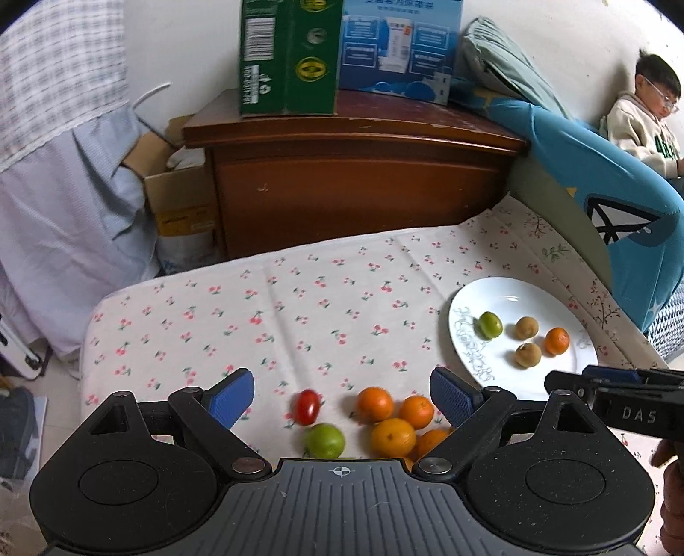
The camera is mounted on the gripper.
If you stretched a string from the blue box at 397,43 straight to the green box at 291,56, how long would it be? 31.6 cm
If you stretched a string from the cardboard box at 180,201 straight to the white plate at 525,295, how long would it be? 56.5 cm
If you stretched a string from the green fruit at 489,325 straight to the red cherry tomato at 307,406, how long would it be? 20.6 cm
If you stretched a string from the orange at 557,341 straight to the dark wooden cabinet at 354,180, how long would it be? 32.6 cm
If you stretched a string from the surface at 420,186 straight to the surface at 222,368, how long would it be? 35.5 cm
